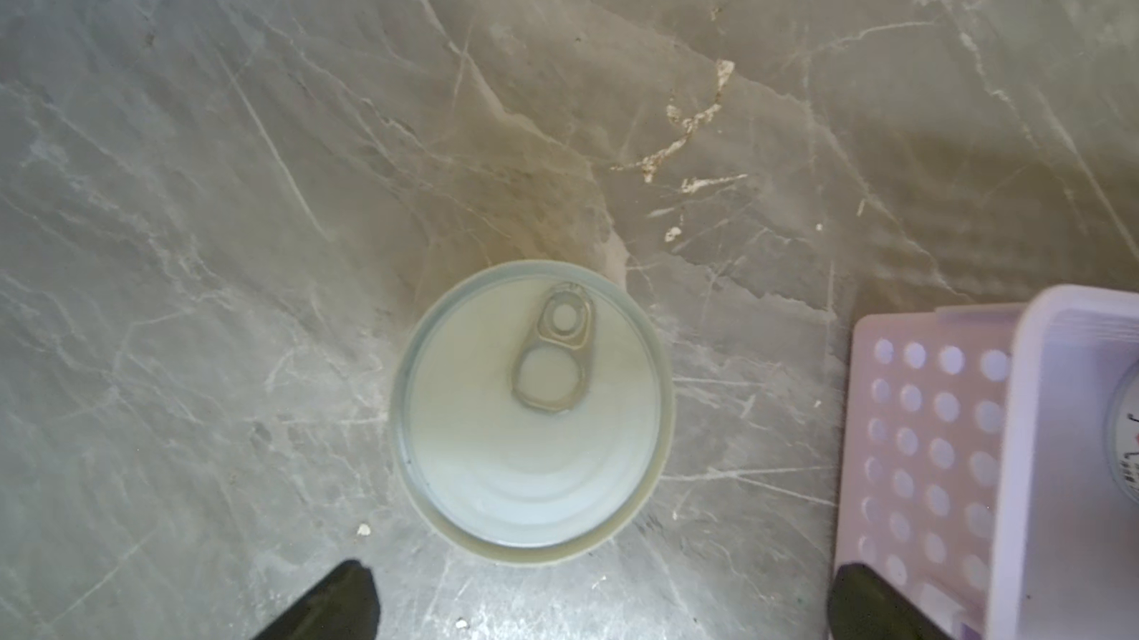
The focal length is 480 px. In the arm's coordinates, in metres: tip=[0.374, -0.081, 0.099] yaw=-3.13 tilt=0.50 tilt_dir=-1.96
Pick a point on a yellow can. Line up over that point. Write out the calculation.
Yellow can: pixel (533, 414)
Going straight down, the gripper lands at: (567, 515)
Error right in the picture ≈ -0.010 m
Error up in the picture ≈ 0.026 m
Picture right, in the arm's axes = (cos(yaw), sin(yaw)) = (cos(-3.13), sin(-3.13)) = (-1.000, -0.012)
Picture up, in the arm's axes = (-sin(yaw), cos(yaw)) = (0.012, -1.000)
Move = error right × picture right + error up × picture up = -0.010 × (-1.000, -0.012) + 0.026 × (0.012, -1.000) = (0.010, -0.026) m
New position = tip + move = (0.374, -0.081) + (0.010, -0.026) = (0.384, -0.107) m
Length of the move = √(0.010² + (-0.026)²) = 0.028 m
Lined up already (within 0.02 m)? 0.028 ≥ 0.02, so no
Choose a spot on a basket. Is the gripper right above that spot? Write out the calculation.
Basket: pixel (930, 437)
Going straight down, the gripper lands at: (567, 515)
Error right in the picture ≈ 0.126 m
Error up in the picture ≈ 0.011 m
Picture right, in the arm's axes = (cos(yaw), sin(yaw)) = (cos(-3.13), sin(-3.13)) = (-1.000, -0.012)
Picture up, in the arm's axes = (-sin(yaw), cos(yaw)) = (0.012, -1.000)
Move = error right × picture right + error up × picture up = 0.126 × (-1.000, -0.012) + 0.011 × (0.012, -1.000) = (-0.126, -0.013) m
New position = tip + move = (0.374, -0.081) + (-0.126, -0.013) = (0.248, -0.094) m
Length of the move = √((-0.126)² + (-0.013)²) = 0.127 m
Lined up (within 0.02 m)? 0.127 ≥ 0.02, so no
